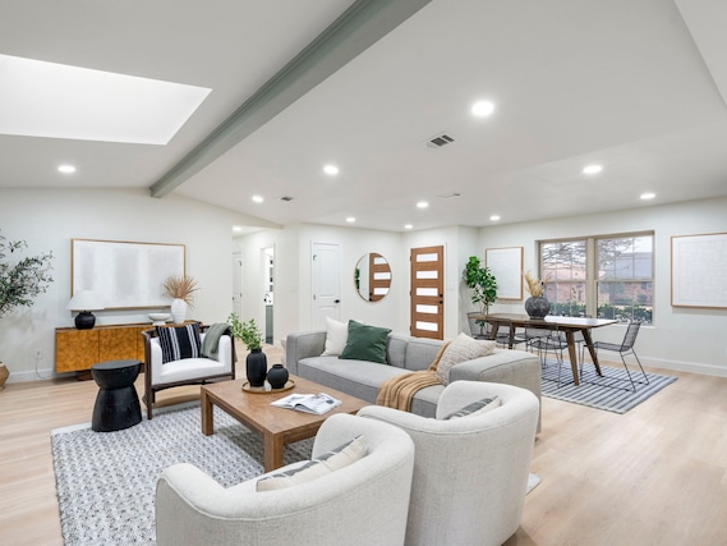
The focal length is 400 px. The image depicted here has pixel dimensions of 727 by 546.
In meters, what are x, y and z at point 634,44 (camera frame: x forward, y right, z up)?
(2.04, 1.37, 1.16)

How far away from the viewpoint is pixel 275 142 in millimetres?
3619

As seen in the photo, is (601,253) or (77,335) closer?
(77,335)

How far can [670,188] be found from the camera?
4.67 metres

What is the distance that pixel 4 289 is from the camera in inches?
168

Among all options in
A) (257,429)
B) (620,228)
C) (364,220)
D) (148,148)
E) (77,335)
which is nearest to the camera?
(257,429)

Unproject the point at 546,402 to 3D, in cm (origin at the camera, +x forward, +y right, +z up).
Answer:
(399, 182, -129)

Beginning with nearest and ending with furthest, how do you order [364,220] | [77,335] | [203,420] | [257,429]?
[257,429], [203,420], [77,335], [364,220]

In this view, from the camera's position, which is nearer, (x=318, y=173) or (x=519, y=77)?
(x=519, y=77)

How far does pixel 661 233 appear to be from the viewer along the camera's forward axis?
5.57 meters

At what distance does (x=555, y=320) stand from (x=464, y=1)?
4165 millimetres

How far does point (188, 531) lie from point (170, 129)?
3.53m

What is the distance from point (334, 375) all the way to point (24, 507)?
2165mm

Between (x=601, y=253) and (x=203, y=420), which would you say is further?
(x=601, y=253)

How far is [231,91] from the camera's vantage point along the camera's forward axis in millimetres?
2809

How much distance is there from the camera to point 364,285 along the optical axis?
26.4ft

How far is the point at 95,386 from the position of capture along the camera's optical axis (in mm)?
4536

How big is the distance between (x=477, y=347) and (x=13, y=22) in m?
3.25

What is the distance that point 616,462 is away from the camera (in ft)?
8.88

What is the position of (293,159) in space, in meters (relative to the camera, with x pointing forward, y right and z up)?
(3.99, -0.71, 1.15)

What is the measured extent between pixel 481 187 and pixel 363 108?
2280mm

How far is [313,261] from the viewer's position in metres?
7.24

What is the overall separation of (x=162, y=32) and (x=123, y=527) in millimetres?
2523
